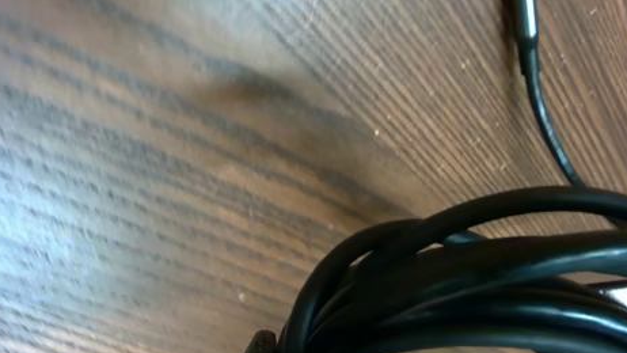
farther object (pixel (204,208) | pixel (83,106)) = pixel (204,208)
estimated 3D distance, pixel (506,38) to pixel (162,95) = 12.8 centimetres
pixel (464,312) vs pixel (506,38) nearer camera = pixel (464,312)
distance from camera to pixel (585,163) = 21.6 centimetres
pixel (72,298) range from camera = 15.0 centimetres
